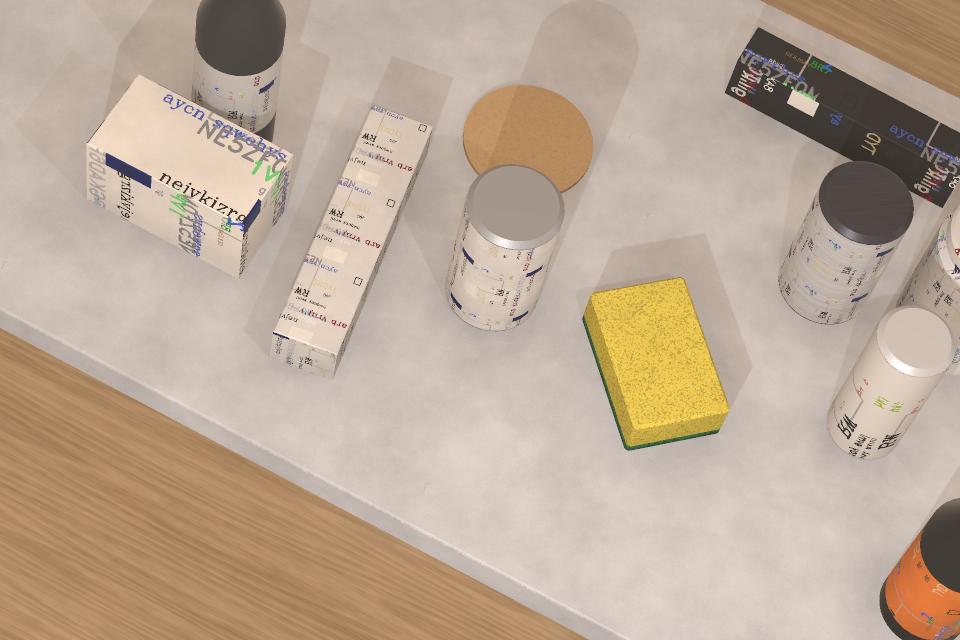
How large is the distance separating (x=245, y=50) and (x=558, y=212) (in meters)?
0.233

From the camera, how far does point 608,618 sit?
1.620 metres

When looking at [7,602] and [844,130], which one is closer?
[844,130]

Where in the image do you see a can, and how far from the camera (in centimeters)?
[503,246], 160.7 centimeters

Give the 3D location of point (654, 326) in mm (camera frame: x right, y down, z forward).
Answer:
(120, 4, 1689)

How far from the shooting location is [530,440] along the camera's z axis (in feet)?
5.496

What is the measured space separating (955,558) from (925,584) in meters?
0.042

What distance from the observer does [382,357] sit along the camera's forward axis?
1.690 m

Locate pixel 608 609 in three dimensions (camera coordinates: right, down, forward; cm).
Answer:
(8.5, 19.2, 162.4)

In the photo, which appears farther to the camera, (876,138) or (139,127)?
(876,138)

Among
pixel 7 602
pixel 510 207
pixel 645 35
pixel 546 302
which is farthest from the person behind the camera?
pixel 7 602

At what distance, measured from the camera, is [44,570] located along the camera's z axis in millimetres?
2444

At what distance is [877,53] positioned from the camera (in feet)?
9.484

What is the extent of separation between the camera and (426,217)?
1749 mm

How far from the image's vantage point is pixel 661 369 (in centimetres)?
167.4

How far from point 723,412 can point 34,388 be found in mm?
1073

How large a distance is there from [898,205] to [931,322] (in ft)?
0.319

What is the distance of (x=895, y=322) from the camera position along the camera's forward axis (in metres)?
1.602

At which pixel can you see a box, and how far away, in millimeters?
[188, 175], 1653 millimeters
